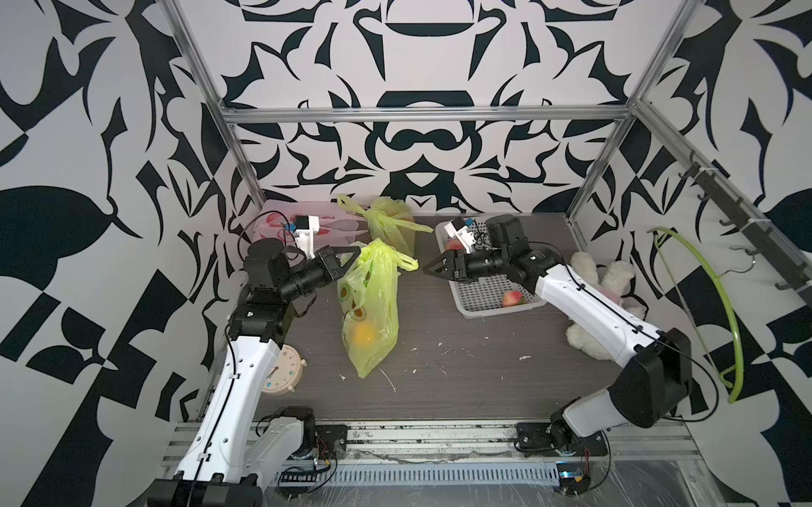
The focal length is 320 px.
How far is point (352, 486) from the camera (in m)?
0.70
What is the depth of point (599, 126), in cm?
101.1
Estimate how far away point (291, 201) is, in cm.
120.2
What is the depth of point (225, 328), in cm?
49.6
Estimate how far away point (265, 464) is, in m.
0.51
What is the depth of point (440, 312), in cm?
97.3
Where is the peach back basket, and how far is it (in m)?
(510, 298), 0.930 m
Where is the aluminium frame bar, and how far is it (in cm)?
(470, 113), 94.3 cm
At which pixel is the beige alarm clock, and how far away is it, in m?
(288, 367), 0.840 m
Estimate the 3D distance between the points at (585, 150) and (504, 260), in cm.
69.0
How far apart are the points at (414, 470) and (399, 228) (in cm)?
63.1
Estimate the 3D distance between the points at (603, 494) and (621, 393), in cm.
41.0
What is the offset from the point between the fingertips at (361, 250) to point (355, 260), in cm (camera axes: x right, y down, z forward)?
-0.9, 1.9, -1.3
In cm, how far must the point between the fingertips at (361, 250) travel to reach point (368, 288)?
8.2
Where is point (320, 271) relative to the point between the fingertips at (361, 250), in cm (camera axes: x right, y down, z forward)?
-6.6, 3.7, -7.7
